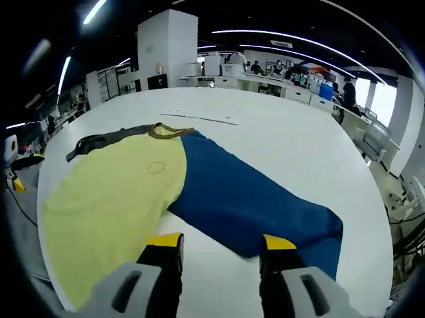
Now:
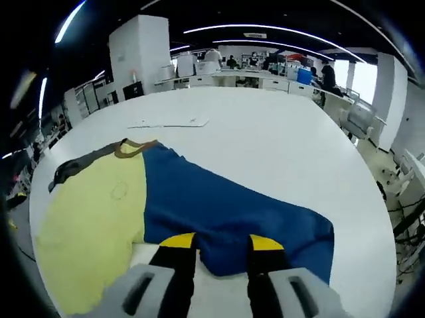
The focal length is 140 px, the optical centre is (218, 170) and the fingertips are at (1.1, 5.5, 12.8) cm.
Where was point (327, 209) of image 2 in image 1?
[338, 211]
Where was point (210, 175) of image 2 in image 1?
[247, 167]
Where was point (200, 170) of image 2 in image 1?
[238, 161]
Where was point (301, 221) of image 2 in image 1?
[317, 216]
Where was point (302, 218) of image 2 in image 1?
[318, 214]
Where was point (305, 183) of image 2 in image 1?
[322, 186]
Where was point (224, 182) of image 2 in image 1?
[258, 175]
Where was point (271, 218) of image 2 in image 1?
[291, 211]
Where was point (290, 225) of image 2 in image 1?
[306, 219]
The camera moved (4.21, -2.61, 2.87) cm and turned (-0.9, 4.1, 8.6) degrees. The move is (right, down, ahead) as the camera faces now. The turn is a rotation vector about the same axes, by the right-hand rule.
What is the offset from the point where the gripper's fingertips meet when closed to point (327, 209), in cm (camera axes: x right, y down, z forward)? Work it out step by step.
In image 1: (338, 211)
Lens distortion: too large to triangulate
Depth: about 14.8 cm
Right of the camera: about 15.2 cm
Down from the camera: about 5.5 cm
Offset = (right, down, depth) - fingertips = (15.2, 5.5, 14.8) - (1.1, 5.5, 12.8) = (14.1, 0.0, 2.0) cm
Would the fingertips close on that exact spot? no
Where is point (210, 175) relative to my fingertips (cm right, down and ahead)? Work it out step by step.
In image 1: (247, 167)
Lens distortion: small
With the camera's turn undone = (247, 167) rotated by (0.9, -4.1, -8.6) degrees = (236, 161)
Shift in x = 236 - 210 = 26 px
Pixels from centre = 236 - 218 = 18 px
Depth = (focal length * move right - pixels from centre * move ahead) / shift = (140 * 4.21 - 18 * 2.87) / 26 = (589.4 - 51.66) / 26 = 537.74 / 26 = 20.7 cm
Right of the camera = (x - centre x) * depth / focal length = (210 - 218) * 20.7 / 140 = -1.2 cm
Down from the camera = (y - centre y) * depth / focal length = (175 - 170) * 20.7 / 140 = 0.7 cm
Offset = (right, down, depth) - fingertips = (-1.2, 0.7, 20.7) - (1.1, 5.5, 12.8) = (-2.3, -4.8, 7.9) cm
Would the fingertips close on that exact spot? no
